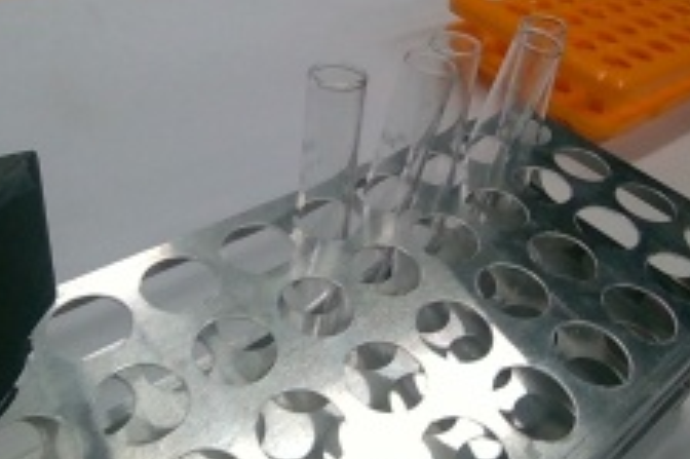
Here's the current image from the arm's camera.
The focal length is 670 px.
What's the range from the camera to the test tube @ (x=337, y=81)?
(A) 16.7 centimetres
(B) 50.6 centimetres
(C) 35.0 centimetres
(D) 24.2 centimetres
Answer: A
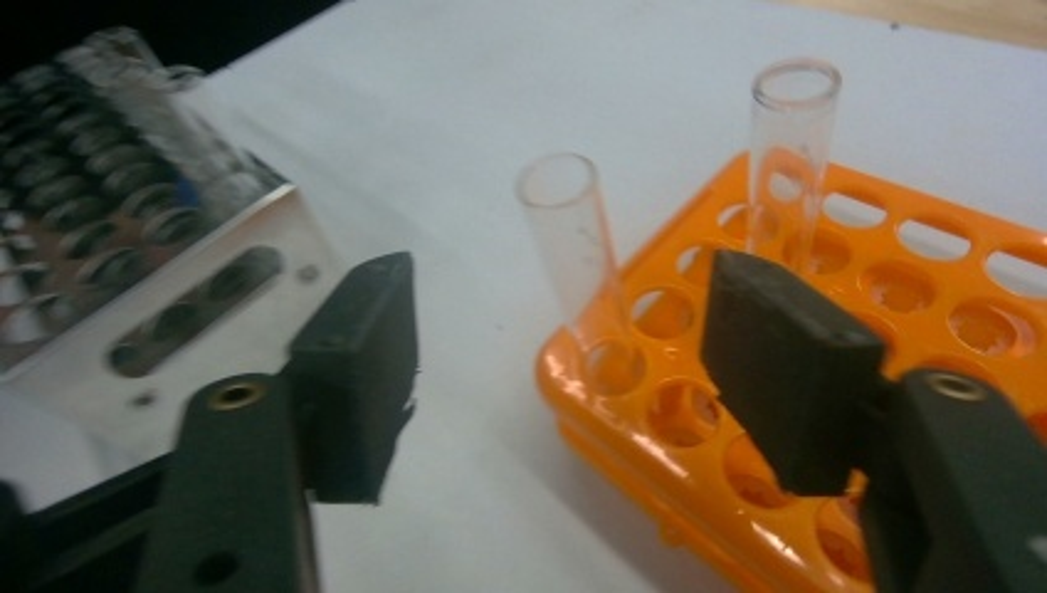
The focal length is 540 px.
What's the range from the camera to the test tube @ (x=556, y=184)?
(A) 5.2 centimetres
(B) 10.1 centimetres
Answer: B
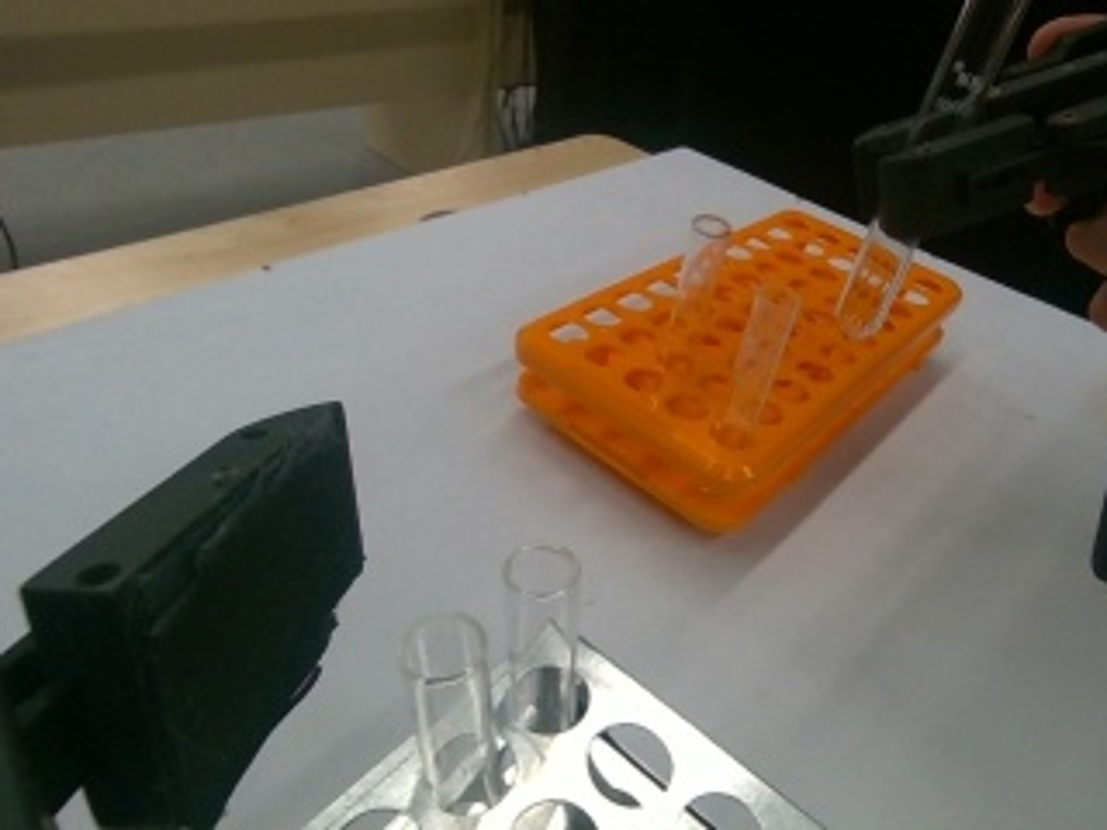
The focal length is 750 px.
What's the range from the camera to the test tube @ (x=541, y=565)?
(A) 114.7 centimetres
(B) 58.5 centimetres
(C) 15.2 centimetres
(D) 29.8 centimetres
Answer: C
